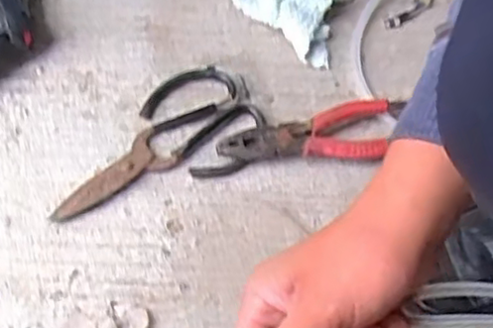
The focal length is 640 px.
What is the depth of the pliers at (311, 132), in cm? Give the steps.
Edges: (217, 145), (388, 142)
Real span across the view ≈ 14.9 cm
Apparent span = √((388 − 217)² + (145 − 142)²) = 171 px
Distance from the camera = focal length × real span / apparent span = 640 × 14.9 / 171 = 55.8 cm
